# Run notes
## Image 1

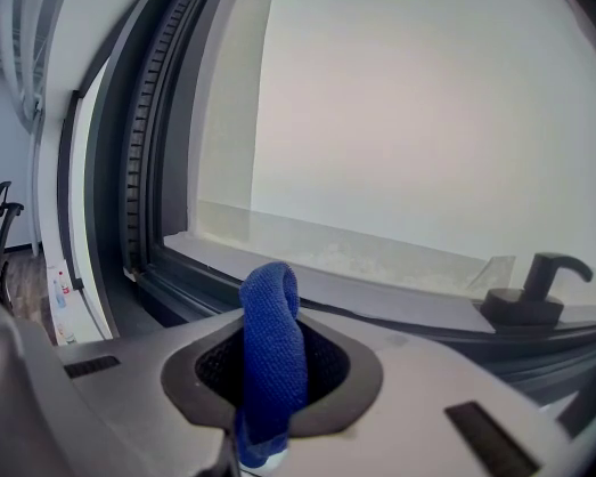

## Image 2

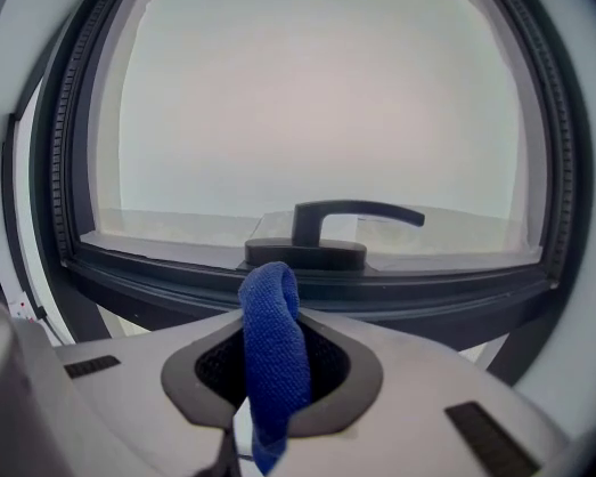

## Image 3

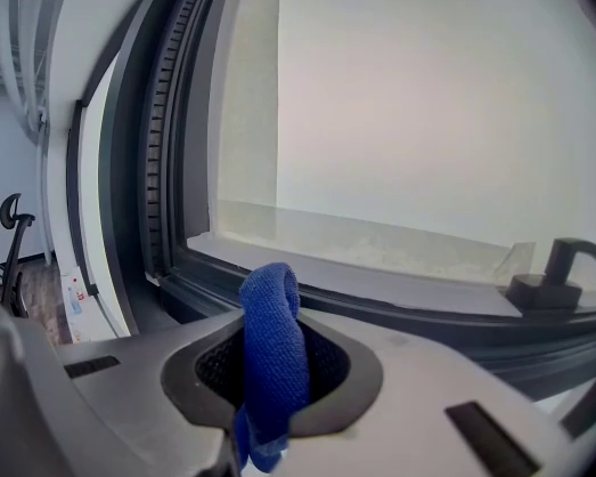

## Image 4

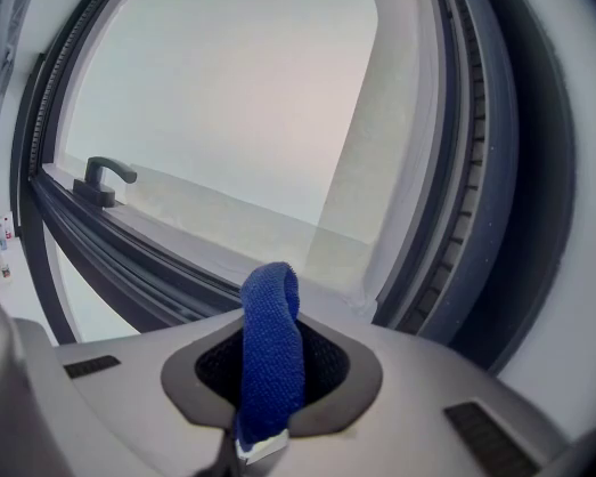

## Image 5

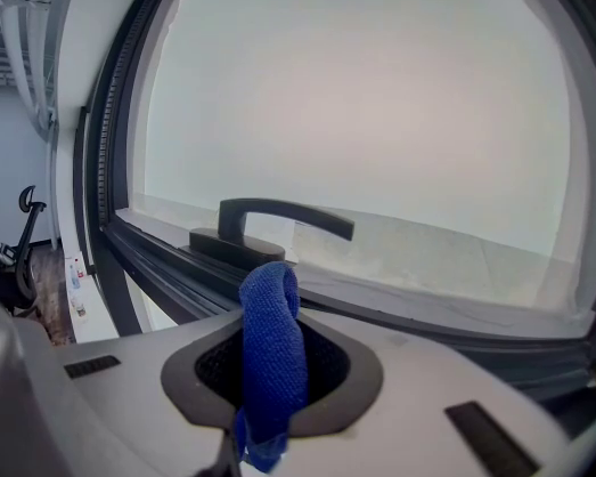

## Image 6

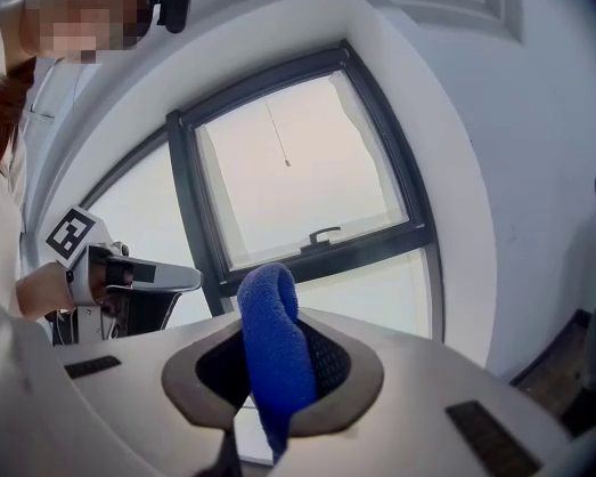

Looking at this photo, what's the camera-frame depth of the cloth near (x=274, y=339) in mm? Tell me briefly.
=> Somewhere near 67 millimetres.
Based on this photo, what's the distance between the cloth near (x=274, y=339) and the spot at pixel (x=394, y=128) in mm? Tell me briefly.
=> About 752 millimetres apart.
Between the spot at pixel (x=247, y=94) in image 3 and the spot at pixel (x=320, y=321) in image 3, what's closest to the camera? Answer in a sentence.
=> It's the spot at pixel (x=320, y=321) in image 3.
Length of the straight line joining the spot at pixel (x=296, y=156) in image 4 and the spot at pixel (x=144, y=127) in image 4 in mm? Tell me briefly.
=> Roughly 205 millimetres.
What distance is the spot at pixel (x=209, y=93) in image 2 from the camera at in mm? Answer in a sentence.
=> The depth is 148 millimetres.
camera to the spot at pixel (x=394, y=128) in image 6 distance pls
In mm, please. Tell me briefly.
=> Looks like 538 millimetres.
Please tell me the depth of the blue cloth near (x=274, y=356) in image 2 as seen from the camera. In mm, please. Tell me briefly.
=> 63 millimetres, roughly.
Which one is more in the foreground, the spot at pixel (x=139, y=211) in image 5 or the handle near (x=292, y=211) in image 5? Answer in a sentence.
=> The handle near (x=292, y=211) in image 5 sits closer.
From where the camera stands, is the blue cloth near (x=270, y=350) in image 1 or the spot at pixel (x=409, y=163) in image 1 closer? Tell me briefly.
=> Going with the blue cloth near (x=270, y=350) in image 1.
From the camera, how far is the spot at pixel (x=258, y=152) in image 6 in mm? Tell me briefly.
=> Approximately 681 millimetres.
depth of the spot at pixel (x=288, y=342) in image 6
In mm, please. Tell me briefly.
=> Looks like 65 millimetres.
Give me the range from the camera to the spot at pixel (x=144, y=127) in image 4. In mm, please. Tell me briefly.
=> Approximately 141 millimetres.
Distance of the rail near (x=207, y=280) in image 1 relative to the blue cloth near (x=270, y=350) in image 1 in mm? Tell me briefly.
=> Straight line: 95 millimetres.
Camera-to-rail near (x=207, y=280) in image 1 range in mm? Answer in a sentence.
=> The depth is 132 millimetres.
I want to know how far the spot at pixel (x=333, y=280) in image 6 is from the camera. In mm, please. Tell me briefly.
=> Around 707 millimetres.
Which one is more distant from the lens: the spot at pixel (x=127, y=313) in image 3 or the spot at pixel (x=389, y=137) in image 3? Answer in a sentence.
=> I'd go with the spot at pixel (x=127, y=313) in image 3.
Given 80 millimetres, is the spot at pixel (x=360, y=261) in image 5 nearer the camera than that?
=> No.
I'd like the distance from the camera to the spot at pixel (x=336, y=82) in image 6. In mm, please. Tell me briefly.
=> About 601 millimetres.
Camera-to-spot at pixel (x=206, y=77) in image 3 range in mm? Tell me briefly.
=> Roughly 134 millimetres from the viewpoint.
